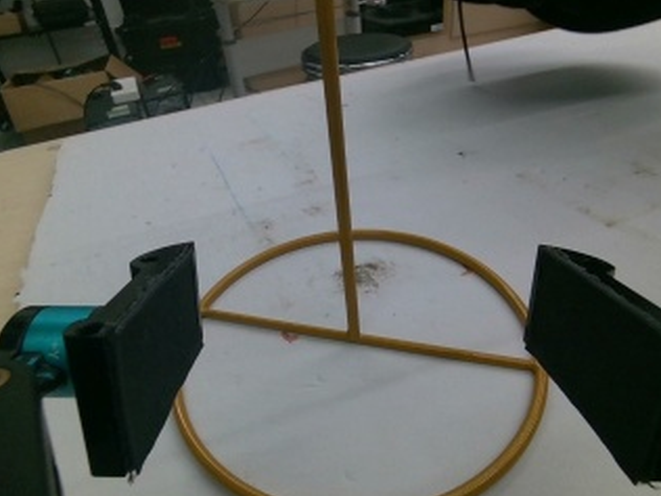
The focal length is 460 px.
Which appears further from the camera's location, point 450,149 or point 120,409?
point 450,149

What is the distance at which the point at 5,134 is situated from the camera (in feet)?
8.27

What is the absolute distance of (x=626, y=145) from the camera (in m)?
0.33

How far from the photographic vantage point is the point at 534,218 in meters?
0.27

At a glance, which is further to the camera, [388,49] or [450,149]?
[388,49]

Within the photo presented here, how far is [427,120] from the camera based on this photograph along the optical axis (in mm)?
407

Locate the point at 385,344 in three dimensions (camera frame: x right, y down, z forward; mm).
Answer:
(24, 43, 202)

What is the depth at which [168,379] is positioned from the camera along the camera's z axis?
0.277 ft

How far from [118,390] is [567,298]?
0.08 m

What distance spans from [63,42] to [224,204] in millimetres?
3130

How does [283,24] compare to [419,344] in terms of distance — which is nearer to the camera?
[419,344]

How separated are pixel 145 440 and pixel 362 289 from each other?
167 mm

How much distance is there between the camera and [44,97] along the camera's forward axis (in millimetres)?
2201

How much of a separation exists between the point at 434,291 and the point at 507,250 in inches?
2.13

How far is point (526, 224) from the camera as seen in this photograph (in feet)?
0.88

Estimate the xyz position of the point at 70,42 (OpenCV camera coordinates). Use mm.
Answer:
(-1603, -1261, 2739)

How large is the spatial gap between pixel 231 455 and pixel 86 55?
3271 mm

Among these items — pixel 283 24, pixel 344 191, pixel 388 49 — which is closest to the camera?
pixel 344 191

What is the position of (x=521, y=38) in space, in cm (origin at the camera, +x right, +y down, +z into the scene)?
(25.1, -27.5, 60.0)

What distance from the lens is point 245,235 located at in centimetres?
28.6

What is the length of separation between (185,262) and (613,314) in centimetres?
8.0

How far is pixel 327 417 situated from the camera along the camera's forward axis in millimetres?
178

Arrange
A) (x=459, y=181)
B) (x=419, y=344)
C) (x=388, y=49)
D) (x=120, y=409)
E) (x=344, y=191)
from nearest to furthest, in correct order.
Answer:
(x=120, y=409) → (x=344, y=191) → (x=419, y=344) → (x=459, y=181) → (x=388, y=49)
